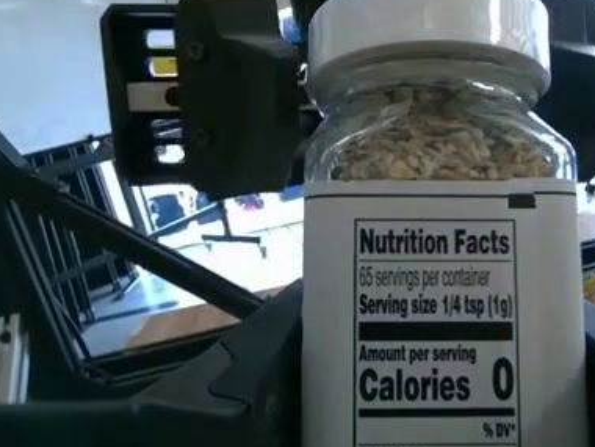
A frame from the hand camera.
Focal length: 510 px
What's the as-the-crow-flies distance from the point at (x=18, y=170) to the point at (x=138, y=337)? Answer in centimeters. No need to be exact.
about 26 cm
From this vantage point, how far off is the point at (x=121, y=24)? Answer in centimeters. No need to be exact.
about 17 cm
What distance is the point at (x=138, y=337) from the camera at? Answer in centimeters. No need to be exact.
about 61 cm
How much further away from here is the point at (x=83, y=94) than the point at (x=18, y=170)? Answer in centimeters. No need to be exact.
about 138 cm
